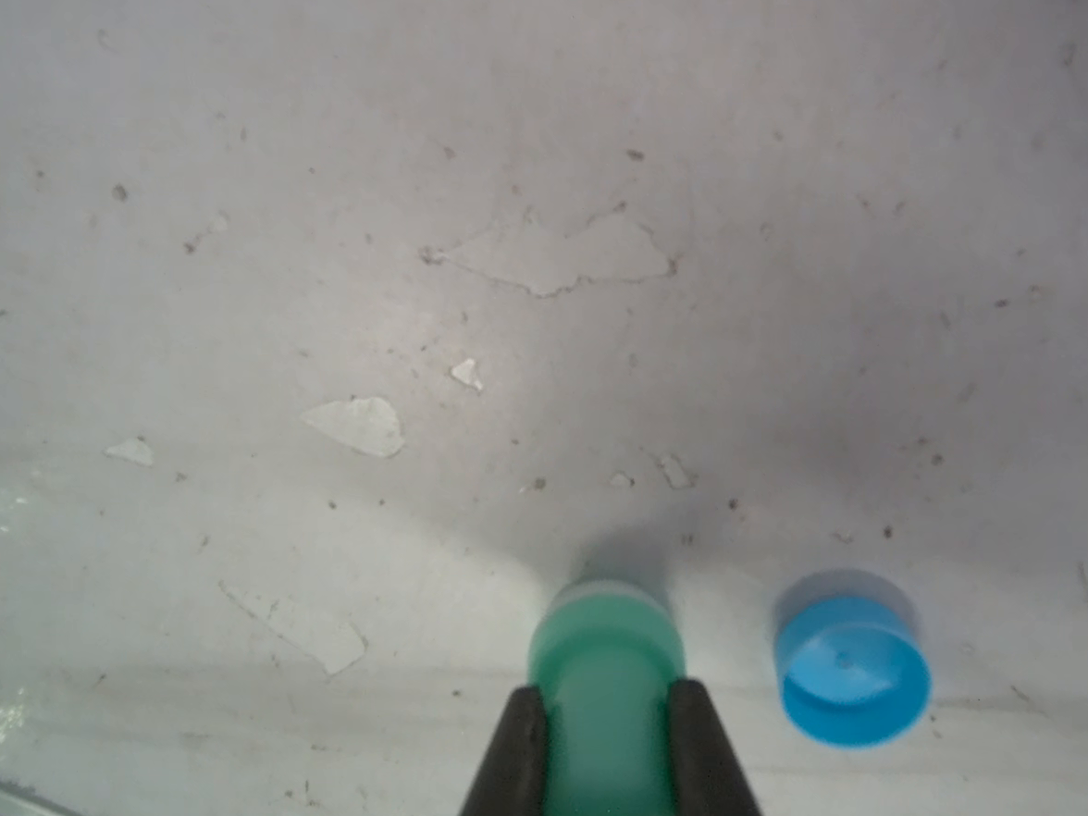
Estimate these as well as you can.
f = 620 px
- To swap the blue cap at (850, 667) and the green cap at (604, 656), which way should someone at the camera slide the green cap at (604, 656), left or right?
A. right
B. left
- A
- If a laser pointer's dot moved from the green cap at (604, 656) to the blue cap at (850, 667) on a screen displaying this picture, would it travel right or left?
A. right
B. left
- A
